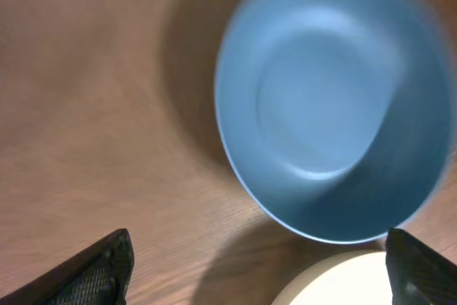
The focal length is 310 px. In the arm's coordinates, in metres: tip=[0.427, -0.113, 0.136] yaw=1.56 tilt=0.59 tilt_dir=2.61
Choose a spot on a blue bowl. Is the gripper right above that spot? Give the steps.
Blue bowl: pixel (336, 107)
Where the gripper would land: (193, 193)
Gap right in the picture ≈ 0.125 m
Gap up in the picture ≈ 0.072 m
Picture right, in the arm's axes = (cos(yaw), sin(yaw)) = (cos(1.56), sin(1.56)) = (0.011, 1.000)
Picture up, in the arm's axes = (-sin(yaw), cos(yaw)) = (-1.000, 0.011)
Move = gap right * picture right + gap up * picture up = 0.125 * (0.011, 1.000) + 0.072 * (-1.000, 0.011) = (-0.071, 0.126) m
Target = tip + move = (0.427, -0.113) + (-0.071, 0.126) = (0.356, 0.013) m
Distance to move = sqrt((-0.071)^2 + 0.126^2) = 0.145 m
Lined up (within 0.02 m)? 0.145 >= 0.02, so no
